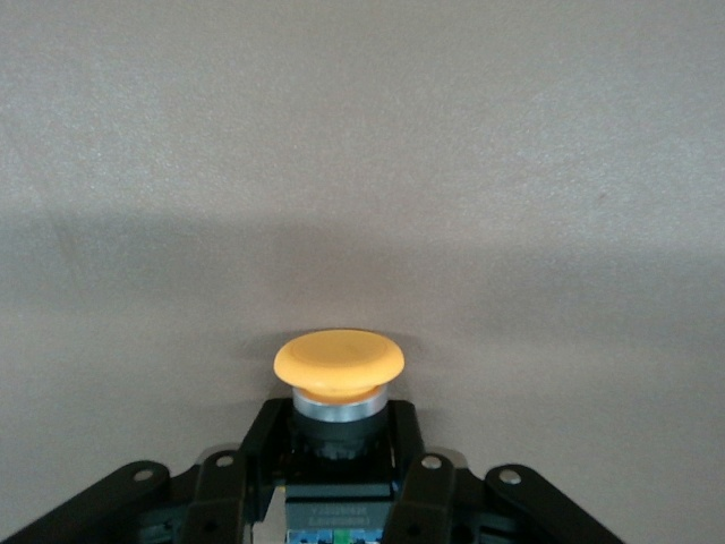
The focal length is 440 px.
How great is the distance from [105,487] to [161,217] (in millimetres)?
80

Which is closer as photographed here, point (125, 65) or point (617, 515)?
point (125, 65)

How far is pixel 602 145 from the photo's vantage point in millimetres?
137

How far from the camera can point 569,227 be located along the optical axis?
14.1 centimetres

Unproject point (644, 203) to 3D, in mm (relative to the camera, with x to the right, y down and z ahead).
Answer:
(89, -24, 140)

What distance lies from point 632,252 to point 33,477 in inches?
8.74

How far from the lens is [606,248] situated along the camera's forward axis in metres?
0.142

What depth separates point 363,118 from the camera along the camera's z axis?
13.7 cm

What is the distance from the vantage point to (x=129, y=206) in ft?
0.465

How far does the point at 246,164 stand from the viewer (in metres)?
0.139

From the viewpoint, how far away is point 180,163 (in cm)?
14.0

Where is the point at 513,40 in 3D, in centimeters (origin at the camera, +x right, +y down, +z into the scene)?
(4.5, -7.2, 13.3)

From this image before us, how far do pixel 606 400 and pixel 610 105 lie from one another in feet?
0.319

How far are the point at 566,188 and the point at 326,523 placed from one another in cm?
12.4

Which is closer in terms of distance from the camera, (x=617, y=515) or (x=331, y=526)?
(x=331, y=526)

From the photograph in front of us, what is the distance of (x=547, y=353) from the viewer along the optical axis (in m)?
0.148

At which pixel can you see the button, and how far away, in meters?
[339,366], 0.123 meters

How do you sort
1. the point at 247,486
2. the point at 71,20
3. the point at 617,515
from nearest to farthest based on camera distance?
the point at 247,486 → the point at 71,20 → the point at 617,515
